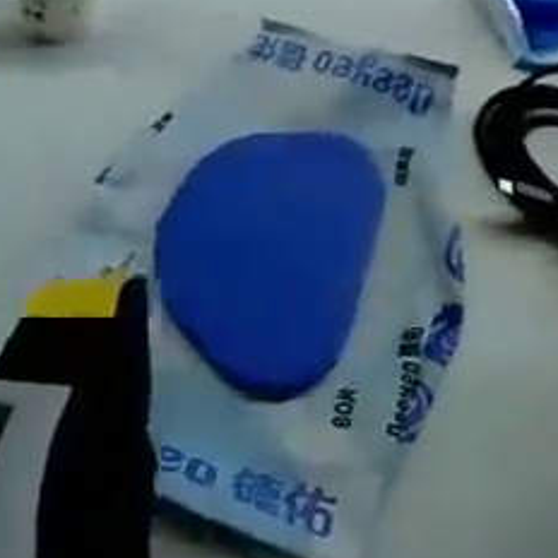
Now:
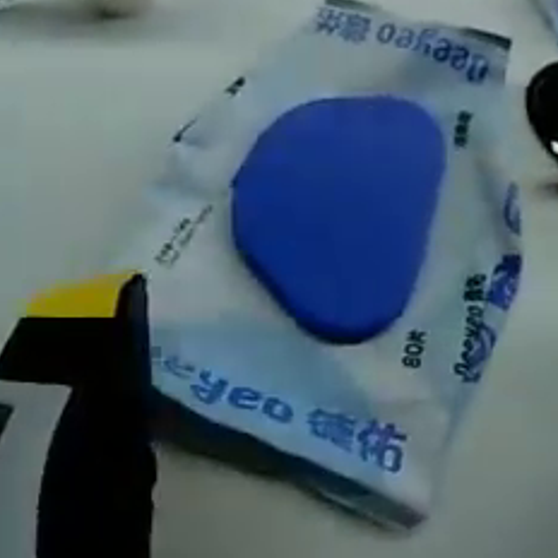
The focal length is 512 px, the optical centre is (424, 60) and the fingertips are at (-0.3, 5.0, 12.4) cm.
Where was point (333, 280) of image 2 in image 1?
[260, 333]
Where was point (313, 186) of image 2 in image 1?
[240, 231]
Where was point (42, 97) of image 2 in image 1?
out of view
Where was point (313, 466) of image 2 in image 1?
[236, 532]
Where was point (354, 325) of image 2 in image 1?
[283, 381]
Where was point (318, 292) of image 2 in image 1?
[244, 346]
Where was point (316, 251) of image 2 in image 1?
[241, 302]
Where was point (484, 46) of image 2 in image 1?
[428, 75]
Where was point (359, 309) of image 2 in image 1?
[287, 363]
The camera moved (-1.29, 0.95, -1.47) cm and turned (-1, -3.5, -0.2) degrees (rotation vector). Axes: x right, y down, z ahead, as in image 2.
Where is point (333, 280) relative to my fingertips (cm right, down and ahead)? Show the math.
Same point in image 1: (260, 333)
Lens distortion: too large to triangulate
Depth by eye ≈ 15.0 cm
Right of the camera ≈ -2.9 cm
Down from the camera ≈ 7.0 cm
From the fingertips = (right, down, depth) - fingertips = (-2.9, 7.0, 15.0) - (-0.3, 5.0, 12.4) = (-2.6, 2.0, 2.6) cm
If I closed now, would that point be between the fingertips? no
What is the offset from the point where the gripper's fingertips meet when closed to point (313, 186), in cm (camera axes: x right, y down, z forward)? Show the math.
Same point in image 1: (240, 231)
Lens distortion: too large to triangulate
Depth by eye ≈ 17.7 cm
Right of the camera ≈ -4.0 cm
Down from the camera ≈ 4.5 cm
From the fingertips = (right, down, depth) - fingertips = (-4.0, 4.5, 17.7) - (-0.3, 5.0, 12.4) = (-3.7, -0.5, 5.3) cm
If I closed now, would that point be between the fingertips? no
